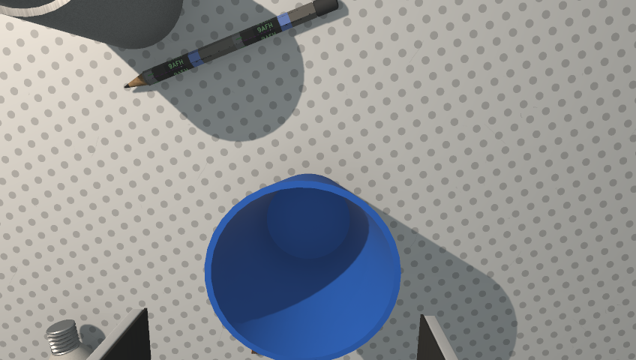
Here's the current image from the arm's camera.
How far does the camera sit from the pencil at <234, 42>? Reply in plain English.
From where the picture was taken, the pencil at <234, 42> is about 22.6 centimetres away.
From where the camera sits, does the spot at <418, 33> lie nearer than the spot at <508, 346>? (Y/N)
Y
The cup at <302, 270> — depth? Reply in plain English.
The cup at <302, 270> is at a depth of 24.5 centimetres.
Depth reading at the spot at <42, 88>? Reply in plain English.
By my estimate, the spot at <42, 88> is 24.1 centimetres from the camera.
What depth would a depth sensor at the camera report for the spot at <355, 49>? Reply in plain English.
The photo places the spot at <355, 49> at a depth of 23.5 centimetres.
